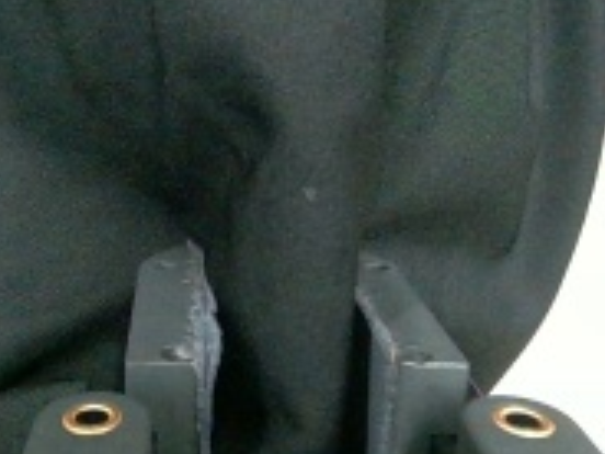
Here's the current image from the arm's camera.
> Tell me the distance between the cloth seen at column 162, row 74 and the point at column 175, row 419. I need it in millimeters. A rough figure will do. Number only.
41
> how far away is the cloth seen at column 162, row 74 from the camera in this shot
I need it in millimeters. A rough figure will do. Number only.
85
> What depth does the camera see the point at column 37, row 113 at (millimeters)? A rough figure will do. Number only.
92
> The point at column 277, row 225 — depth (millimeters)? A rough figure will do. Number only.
80
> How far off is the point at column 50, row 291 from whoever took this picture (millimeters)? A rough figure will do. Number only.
96
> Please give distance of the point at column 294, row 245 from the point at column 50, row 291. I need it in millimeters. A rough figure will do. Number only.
39
